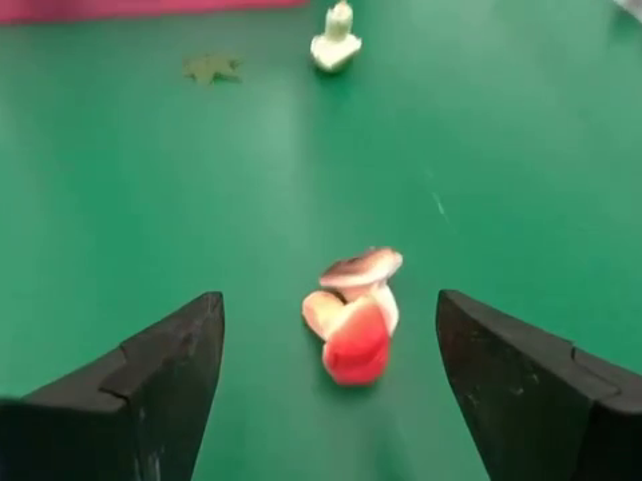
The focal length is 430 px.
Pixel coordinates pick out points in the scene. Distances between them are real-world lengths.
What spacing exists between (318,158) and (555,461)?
172 mm

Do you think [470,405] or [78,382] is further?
[470,405]

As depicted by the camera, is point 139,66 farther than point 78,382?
Yes

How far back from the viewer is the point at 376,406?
153mm

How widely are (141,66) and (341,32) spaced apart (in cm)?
12.2

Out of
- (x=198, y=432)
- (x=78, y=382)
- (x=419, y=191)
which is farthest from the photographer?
(x=419, y=191)

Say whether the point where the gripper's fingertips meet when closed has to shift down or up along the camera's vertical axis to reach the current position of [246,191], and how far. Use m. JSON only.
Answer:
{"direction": "up", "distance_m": 0.042}

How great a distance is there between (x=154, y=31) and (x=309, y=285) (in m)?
0.216

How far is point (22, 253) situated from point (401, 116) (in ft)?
0.657

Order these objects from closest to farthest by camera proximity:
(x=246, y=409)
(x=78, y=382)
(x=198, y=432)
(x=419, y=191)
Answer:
(x=78, y=382)
(x=198, y=432)
(x=246, y=409)
(x=419, y=191)

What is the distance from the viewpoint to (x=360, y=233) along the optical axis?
19.7cm

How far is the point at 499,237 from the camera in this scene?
205 mm

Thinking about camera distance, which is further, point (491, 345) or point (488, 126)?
point (488, 126)

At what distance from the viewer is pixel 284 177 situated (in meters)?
0.211

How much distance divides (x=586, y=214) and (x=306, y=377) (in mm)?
159

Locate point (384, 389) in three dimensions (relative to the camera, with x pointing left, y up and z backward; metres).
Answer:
(-0.022, -0.053, -0.158)

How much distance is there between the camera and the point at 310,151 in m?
0.223

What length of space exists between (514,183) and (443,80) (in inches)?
3.37

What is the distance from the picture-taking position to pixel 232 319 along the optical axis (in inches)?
6.60

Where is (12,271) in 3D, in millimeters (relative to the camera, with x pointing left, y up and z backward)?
(126, -13, -168)

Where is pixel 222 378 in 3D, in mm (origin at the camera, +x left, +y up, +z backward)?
(36, -50, -154)

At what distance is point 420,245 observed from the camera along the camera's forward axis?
197 mm

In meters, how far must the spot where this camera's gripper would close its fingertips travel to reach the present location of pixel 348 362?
0.035

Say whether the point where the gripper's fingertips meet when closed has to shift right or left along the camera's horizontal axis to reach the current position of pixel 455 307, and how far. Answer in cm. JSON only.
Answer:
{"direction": "right", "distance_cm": 2.9}

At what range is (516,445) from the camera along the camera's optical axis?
82 mm

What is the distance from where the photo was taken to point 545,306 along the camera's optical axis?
0.613 ft

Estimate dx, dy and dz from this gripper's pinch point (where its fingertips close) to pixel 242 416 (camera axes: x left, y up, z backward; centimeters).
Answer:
(2.9, -4.1, -3.8)
